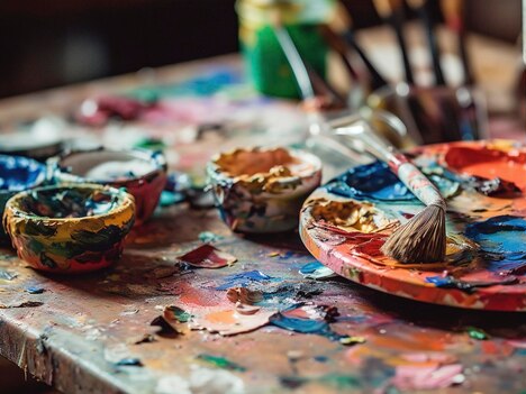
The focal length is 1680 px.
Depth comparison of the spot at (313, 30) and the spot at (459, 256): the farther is the spot at (313, 30).
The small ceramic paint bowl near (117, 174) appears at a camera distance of 1.063 metres.
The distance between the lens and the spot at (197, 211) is 1.089 metres.
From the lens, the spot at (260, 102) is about 1.343 metres away.
